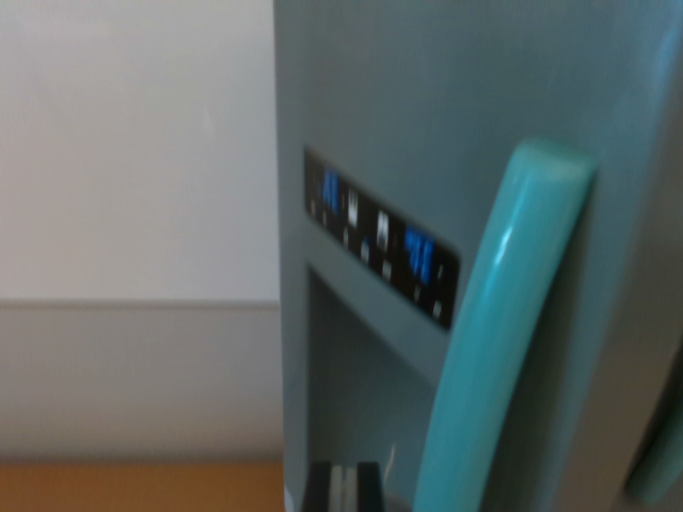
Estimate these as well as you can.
**Tell me the distance from the viewpoint to the teal curved handle at <496, 341>. [centimeters] Leave out the unit. Don't guess: give missing if it isn't shown.**
17.1

**At which pixel can you see the black control panel, and how far away, in centimeters? Don't guess: give missing if it isn't shown.**
<382, 237>, 23.8 centimeters

**Of the grey-green fridge door at <427, 96> and point <226, 220>, which sits deeper in the scene? Don't guess: give missing if it isn't shown.**
point <226, 220>

**Does the photo show a white wall? True or false?**
true

